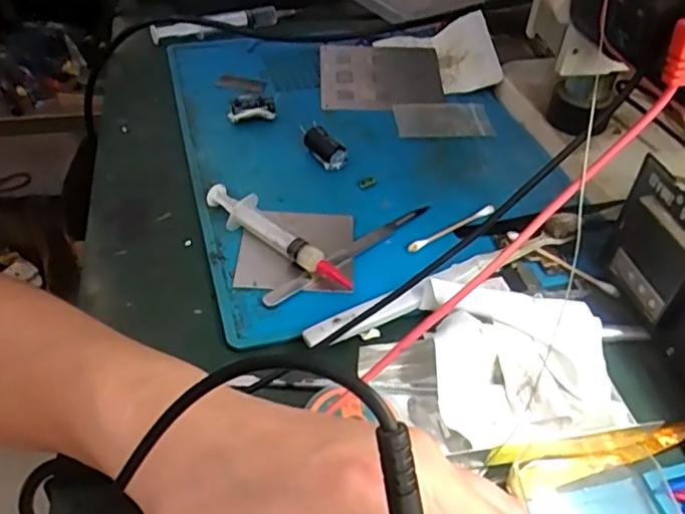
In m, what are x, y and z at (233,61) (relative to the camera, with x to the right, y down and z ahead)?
(-0.093, -0.166, 0.521)

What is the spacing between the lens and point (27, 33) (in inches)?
39.33

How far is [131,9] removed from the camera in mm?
608

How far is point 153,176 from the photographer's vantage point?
42.0 centimetres

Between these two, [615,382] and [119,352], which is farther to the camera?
[615,382]

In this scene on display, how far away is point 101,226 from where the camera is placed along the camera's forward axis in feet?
1.224

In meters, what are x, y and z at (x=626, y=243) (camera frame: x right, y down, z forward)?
(0.145, -0.007, 0.314)

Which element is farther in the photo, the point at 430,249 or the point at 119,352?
the point at 430,249

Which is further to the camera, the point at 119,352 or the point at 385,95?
the point at 385,95

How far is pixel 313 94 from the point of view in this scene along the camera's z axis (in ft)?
1.623

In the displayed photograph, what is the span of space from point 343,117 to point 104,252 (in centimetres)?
20.6

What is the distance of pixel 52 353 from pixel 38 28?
90.3cm

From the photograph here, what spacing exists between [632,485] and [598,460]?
0.016 metres

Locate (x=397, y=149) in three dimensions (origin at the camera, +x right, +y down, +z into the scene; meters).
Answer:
(0.040, -0.078, 0.443)

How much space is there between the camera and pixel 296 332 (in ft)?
1.034

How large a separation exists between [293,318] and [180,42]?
0.336 meters

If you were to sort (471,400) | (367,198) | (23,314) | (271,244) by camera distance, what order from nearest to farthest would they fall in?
(23,314) < (471,400) < (271,244) < (367,198)

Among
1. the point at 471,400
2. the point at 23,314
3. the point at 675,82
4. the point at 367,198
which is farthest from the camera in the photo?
the point at 367,198

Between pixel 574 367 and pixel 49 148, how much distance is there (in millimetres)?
1333

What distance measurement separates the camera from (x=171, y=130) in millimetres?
462

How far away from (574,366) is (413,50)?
324 millimetres

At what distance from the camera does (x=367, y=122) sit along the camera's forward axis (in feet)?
1.531

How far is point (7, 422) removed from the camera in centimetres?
23.6
